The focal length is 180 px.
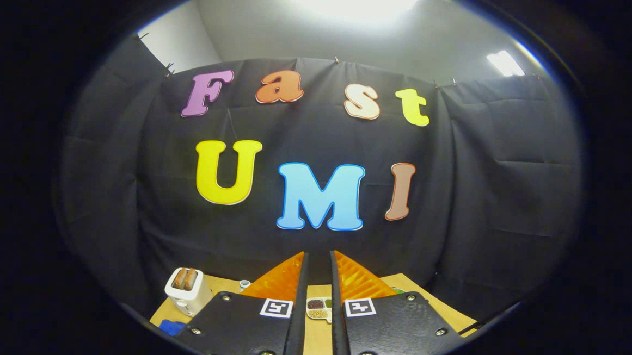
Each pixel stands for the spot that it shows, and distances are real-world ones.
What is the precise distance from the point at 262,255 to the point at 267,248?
43mm

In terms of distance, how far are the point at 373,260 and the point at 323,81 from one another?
0.96 m

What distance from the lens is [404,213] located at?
722 mm

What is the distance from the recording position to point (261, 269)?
2.068 feet

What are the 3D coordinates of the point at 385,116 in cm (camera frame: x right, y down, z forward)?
(29.8, -30.7, 67.3)

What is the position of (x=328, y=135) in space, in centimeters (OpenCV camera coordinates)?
(4.6, -18.0, 63.9)

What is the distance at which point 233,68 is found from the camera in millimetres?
555

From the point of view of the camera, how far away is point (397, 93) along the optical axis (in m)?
0.67

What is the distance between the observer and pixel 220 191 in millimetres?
585

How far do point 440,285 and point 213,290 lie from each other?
1183 mm

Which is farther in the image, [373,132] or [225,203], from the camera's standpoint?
[373,132]

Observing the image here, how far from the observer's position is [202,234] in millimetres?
578

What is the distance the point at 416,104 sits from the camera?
27.28 inches

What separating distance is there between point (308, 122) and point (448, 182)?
29.95 inches

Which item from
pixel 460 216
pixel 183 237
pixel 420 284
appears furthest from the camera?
pixel 420 284

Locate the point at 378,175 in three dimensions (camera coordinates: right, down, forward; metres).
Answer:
(0.251, -0.011, 0.683)

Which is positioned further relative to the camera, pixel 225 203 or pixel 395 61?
pixel 395 61

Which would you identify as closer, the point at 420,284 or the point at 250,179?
the point at 250,179

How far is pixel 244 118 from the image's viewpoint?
58.5 cm

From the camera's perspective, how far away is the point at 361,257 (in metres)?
0.71

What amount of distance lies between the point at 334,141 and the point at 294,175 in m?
0.21

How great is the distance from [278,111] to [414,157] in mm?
627

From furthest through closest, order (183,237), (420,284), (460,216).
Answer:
(420,284), (460,216), (183,237)
